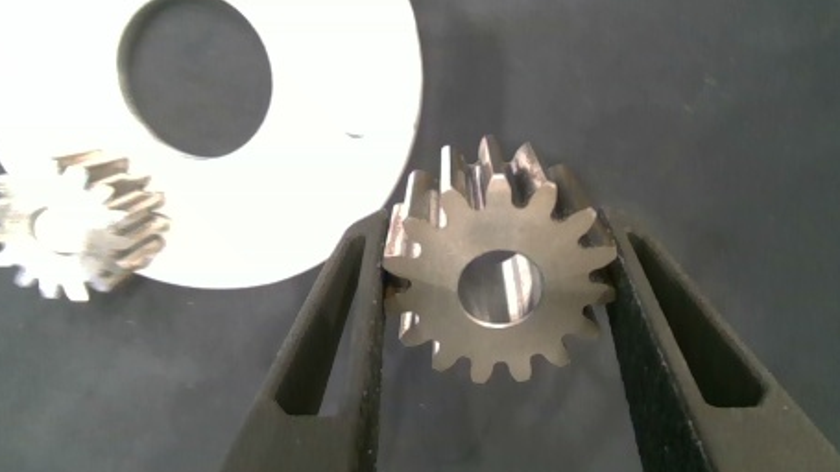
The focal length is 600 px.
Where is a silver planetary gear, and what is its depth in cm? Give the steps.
Pixel: (475, 286)
Opposite edges: (408, 183), (562, 342)
Size in pixels = sqrt((562 - 408)^2 + (342 - 183)^2) = 221 px
Actual size ≈ 4.0 cm
Distance = focal length * actual size / size in pixels = 600 * 4.0 / 221 = 10.9 cm
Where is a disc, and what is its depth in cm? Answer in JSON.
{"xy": [266, 201], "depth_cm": 19.5}
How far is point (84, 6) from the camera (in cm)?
17.6
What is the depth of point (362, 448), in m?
0.07
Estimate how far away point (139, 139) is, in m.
0.19
